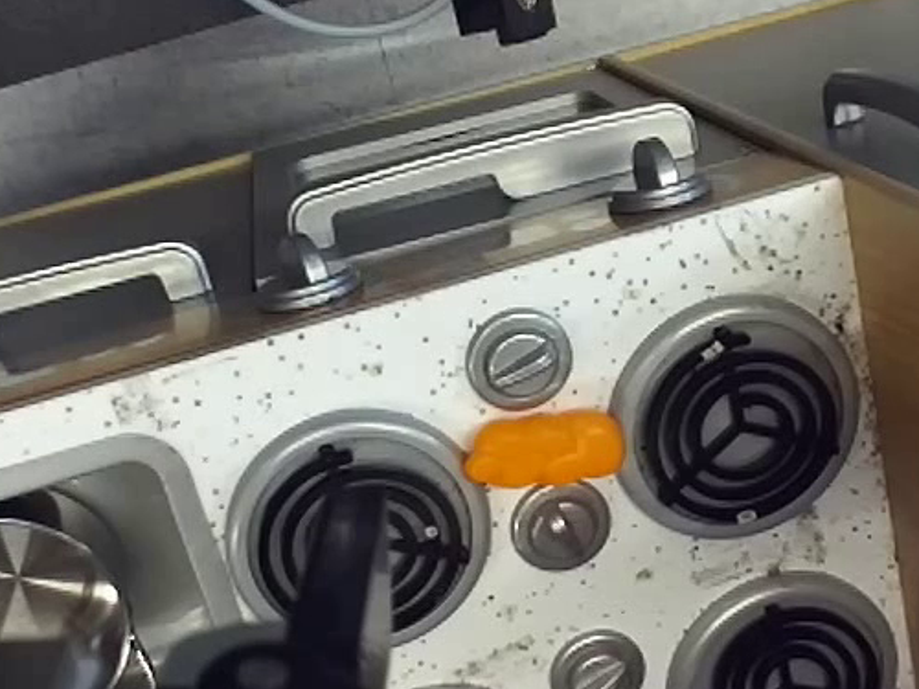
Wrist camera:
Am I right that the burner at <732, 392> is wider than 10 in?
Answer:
no
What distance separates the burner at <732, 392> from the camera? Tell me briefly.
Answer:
Maybe 26 in.
